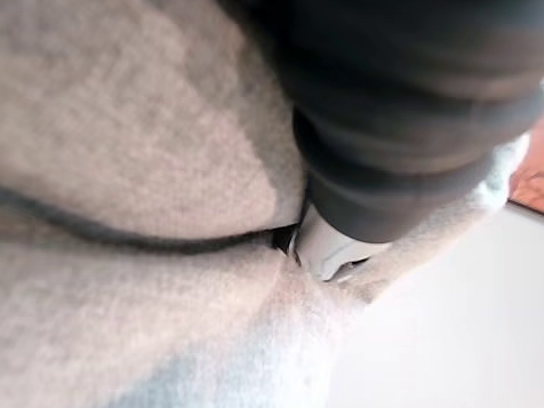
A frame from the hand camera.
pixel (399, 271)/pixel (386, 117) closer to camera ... pixel (386, 117)
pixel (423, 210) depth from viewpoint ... 7.5 centimetres
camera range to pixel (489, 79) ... 5.3 centimetres
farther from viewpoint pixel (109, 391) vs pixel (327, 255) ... pixel (327, 255)
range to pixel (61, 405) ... 5.7 centimetres
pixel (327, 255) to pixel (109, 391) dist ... 5.7 centimetres
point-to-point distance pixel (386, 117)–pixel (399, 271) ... 6.3 centimetres
